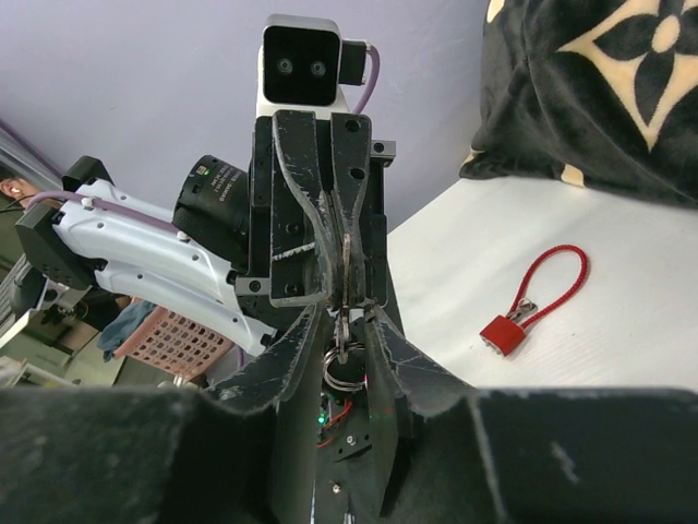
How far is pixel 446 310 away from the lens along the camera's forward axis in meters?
0.528

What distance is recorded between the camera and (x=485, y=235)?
1.830 feet

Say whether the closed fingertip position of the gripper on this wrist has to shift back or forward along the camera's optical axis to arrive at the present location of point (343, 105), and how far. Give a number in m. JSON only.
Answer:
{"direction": "forward", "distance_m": 0.100}

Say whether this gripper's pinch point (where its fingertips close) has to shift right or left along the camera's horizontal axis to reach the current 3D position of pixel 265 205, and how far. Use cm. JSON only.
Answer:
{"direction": "left", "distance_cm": 4.1}

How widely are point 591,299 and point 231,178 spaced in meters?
0.342

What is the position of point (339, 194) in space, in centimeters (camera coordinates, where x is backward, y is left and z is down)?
(-18.3, 0.4, -2.9)

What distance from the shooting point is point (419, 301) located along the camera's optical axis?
57.4cm

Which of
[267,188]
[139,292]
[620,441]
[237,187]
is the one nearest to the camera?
[620,441]

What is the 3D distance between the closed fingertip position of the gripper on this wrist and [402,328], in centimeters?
42.9

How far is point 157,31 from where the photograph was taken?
56.8 centimetres

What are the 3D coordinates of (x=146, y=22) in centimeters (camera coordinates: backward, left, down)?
(-56.0, 26.9, -32.0)

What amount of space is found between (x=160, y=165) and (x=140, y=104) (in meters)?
0.097

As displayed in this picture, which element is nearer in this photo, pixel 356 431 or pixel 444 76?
pixel 356 431

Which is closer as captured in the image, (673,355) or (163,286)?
(673,355)

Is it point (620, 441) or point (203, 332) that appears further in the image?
point (203, 332)

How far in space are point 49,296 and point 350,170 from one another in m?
0.782

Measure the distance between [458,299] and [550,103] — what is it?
240mm

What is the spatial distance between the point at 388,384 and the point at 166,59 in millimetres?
651

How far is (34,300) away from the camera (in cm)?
61.2

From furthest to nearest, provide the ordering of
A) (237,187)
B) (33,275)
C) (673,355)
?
(33,275) > (673,355) > (237,187)

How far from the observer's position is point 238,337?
1.521ft

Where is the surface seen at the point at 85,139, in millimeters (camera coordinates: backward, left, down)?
(-652, 407, -192)

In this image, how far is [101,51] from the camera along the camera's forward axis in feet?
1.900

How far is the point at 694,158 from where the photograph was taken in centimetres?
31.5

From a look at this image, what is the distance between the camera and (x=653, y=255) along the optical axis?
0.384 m

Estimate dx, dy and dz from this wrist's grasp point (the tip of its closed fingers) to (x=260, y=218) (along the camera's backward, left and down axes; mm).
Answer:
(-73, 45, -40)

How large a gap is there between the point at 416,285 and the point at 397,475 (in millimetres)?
545
